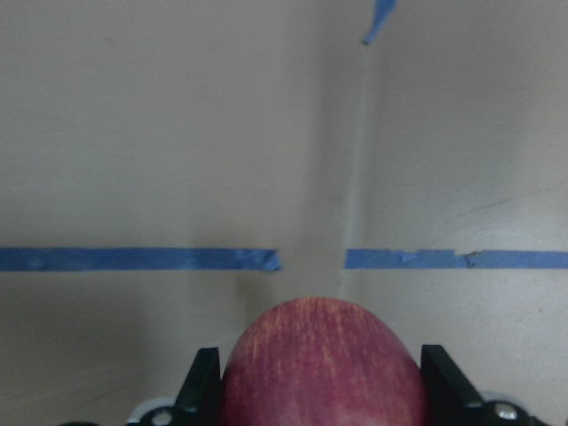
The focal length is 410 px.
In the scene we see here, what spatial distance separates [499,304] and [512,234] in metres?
0.04

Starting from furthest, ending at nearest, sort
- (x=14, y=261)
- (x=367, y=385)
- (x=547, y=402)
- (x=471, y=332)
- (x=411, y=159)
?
(x=547, y=402) > (x=471, y=332) > (x=411, y=159) > (x=14, y=261) > (x=367, y=385)

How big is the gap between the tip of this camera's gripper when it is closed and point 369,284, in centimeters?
5.8

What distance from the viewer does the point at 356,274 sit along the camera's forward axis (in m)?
0.20

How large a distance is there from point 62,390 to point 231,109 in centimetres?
14.5

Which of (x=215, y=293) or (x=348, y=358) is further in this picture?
(x=215, y=293)

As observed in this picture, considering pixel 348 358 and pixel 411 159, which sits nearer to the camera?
pixel 348 358

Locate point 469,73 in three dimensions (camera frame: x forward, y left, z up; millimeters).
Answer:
(198, -88, 67)

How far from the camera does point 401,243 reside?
205 mm

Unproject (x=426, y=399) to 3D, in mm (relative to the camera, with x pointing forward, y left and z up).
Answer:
(134, -45, -61)

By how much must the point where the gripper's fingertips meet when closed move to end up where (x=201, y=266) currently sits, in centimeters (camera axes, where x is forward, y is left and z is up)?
(2.5, 5.1, 3.4)

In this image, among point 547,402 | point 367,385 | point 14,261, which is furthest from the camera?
point 547,402

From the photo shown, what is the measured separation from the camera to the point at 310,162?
0.19 metres

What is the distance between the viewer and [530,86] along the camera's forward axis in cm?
20.6

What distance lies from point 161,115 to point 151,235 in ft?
0.17

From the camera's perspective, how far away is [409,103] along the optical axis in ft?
0.63

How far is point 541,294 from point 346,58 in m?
0.17

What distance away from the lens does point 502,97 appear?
0.669ft

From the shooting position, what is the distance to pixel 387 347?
0.14m

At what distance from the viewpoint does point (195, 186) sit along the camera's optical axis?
0.18 m

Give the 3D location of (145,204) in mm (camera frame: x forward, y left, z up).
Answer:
(175, 60, 3)

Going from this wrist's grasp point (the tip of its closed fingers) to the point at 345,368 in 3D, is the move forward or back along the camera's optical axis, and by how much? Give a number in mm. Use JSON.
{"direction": "back", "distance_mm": 37}

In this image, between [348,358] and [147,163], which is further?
[147,163]

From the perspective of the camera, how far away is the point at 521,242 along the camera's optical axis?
0.726 ft

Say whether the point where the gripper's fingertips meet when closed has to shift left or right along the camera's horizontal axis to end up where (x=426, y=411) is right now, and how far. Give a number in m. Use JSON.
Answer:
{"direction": "right", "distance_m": 0.032}

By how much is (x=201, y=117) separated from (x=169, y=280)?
7.3cm

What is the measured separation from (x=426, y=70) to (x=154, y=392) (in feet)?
0.65
